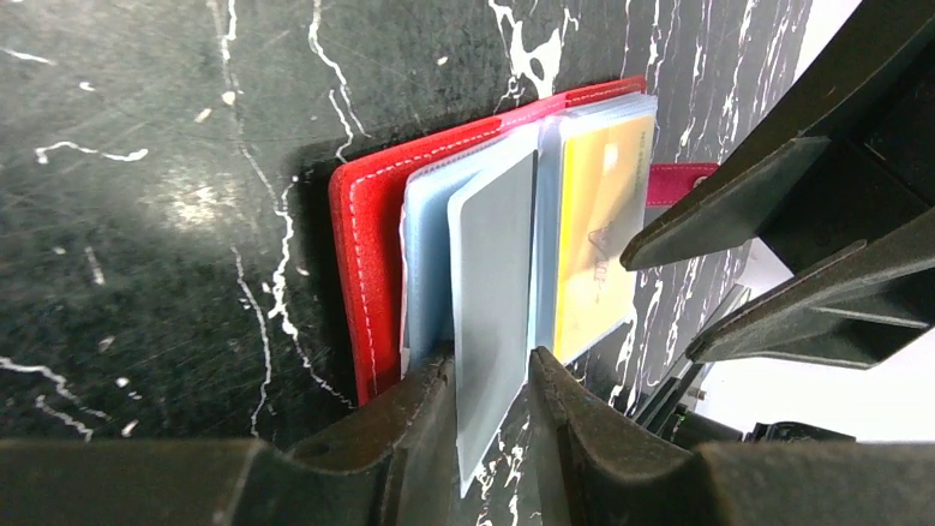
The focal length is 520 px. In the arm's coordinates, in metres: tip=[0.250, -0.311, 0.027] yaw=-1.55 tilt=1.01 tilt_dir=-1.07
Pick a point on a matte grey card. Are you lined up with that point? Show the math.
Matte grey card: at (492, 266)
Spot straight below the gripper: (486, 352)
Error right in the image ≈ 0.006 m
Error up in the image ≈ 0.025 m
Image right, in the arm's axes = (cos(yaw), sin(yaw)) = (cos(-1.55), sin(-1.55)) = (0.021, -1.000)
Image up, in the arm's axes = (-sin(yaw), cos(yaw)) = (1.000, 0.021)
Move = error right × image right + error up × image up = 0.006 × (0.021, -1.000) + 0.025 × (1.000, 0.021) = (0.025, -0.005) m
Goal = tip + move = (0.250, -0.311) + (0.025, -0.005) = (0.275, -0.316) m
Length of the move = √(0.025² + (-0.005)²) = 0.025 m
Lined up (within 0.02 m)? 0.025 ≥ 0.02, so no
